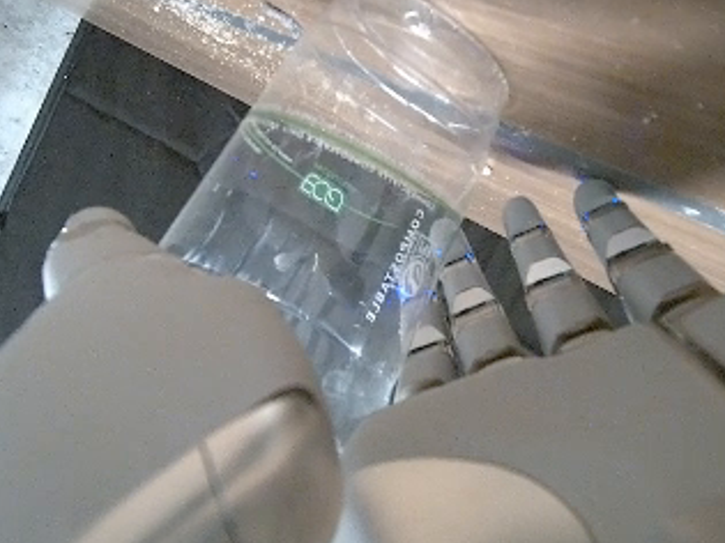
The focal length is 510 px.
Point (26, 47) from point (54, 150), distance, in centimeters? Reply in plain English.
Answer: Approximately 16.4 cm.
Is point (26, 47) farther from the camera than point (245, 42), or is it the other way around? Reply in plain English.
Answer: My answer is point (26, 47).
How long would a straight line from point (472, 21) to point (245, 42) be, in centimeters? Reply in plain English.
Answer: approx 21.0 cm
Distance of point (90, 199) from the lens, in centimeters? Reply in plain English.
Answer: The camera is 78.1 cm from point (90, 199).
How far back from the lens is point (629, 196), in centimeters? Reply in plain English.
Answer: It's 17.3 cm away.
